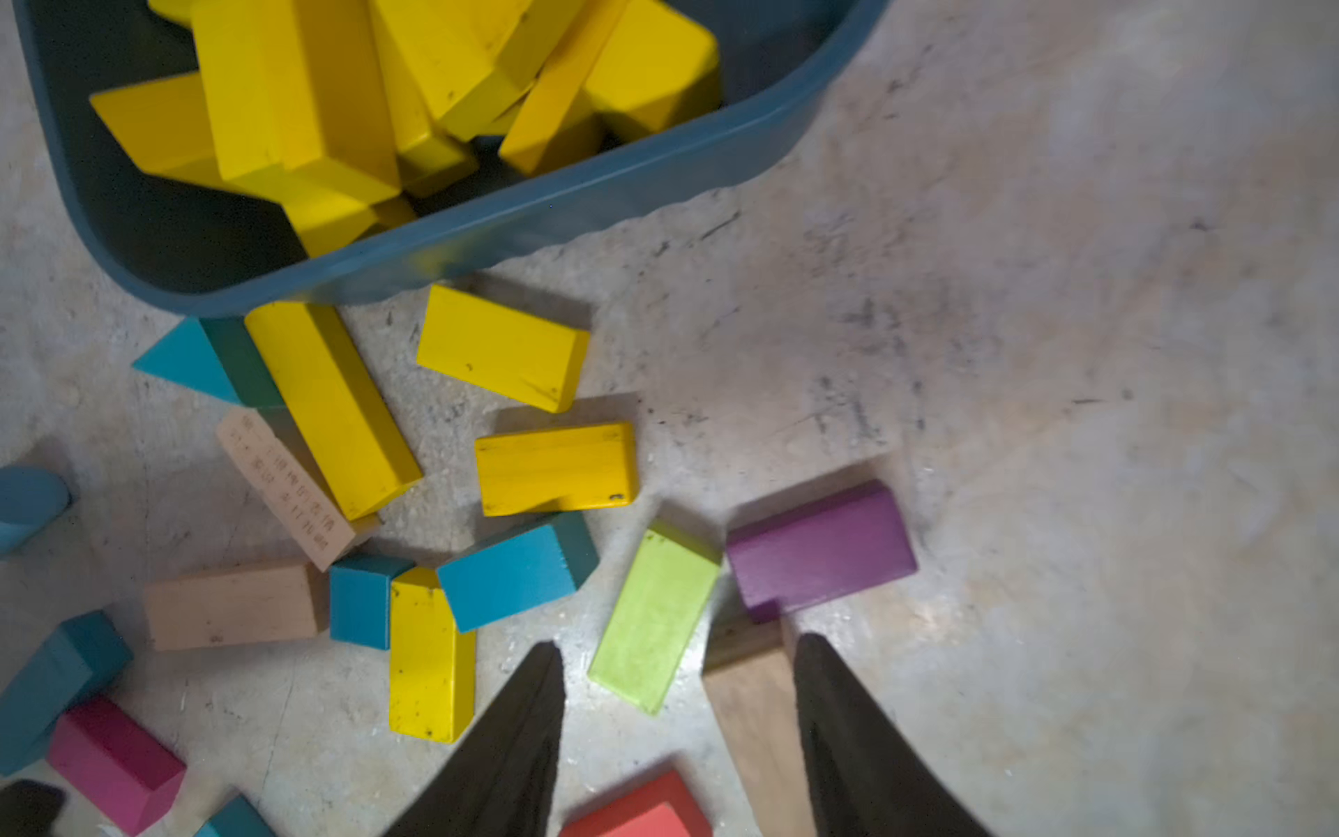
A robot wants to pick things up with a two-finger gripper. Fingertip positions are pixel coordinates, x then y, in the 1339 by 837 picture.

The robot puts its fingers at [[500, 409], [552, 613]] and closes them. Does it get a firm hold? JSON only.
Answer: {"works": true}

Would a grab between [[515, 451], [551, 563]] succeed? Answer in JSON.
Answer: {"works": false, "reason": "too_narrow"}

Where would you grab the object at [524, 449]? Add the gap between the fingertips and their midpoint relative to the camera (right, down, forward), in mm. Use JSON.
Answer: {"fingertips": [[483, 406], [598, 601]], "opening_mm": 85, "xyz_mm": [-52, 34, 185]}

